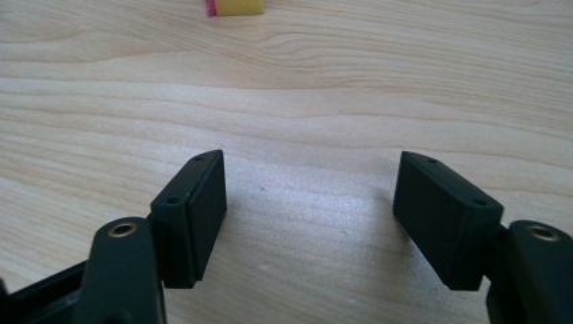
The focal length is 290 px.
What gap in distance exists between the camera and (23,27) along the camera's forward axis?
15.5cm

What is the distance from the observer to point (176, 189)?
0.070 meters

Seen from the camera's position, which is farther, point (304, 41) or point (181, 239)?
point (304, 41)

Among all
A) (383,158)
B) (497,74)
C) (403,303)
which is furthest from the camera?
(497,74)

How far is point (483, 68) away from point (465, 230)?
113 millimetres

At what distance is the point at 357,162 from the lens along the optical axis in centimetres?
11.6

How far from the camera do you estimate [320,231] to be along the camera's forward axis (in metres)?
0.103

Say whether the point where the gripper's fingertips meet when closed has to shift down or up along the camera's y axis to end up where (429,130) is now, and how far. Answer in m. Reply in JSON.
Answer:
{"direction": "up", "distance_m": 0.020}

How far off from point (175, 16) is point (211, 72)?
49mm

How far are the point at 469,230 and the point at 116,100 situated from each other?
14.1 cm

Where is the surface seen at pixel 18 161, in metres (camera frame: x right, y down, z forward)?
(-0.107, 0.000, 0.116)

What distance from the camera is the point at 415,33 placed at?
0.154 metres

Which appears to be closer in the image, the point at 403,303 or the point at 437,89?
the point at 403,303

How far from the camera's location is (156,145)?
120 millimetres

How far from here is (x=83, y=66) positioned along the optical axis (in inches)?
5.56

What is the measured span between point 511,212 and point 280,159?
8.8cm

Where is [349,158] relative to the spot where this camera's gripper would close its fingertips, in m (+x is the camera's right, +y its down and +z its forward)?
(0.016, -0.008, 0.005)

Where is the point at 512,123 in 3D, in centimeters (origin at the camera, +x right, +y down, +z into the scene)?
(9.8, -1.7, 12.6)

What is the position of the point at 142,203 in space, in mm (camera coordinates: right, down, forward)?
(-53, 15, 107)

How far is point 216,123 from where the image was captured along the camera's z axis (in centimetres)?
12.5

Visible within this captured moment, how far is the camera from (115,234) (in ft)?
0.203

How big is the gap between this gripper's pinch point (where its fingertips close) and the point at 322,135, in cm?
2.1

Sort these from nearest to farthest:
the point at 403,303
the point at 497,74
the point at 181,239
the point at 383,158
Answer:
the point at 181,239 < the point at 403,303 < the point at 383,158 < the point at 497,74

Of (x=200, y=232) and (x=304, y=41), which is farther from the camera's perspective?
(x=304, y=41)

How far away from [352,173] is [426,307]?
0.050 metres

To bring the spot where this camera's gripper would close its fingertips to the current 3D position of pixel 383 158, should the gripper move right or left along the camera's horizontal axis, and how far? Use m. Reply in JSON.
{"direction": "right", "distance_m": 0.030}

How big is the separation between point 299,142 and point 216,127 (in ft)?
0.116
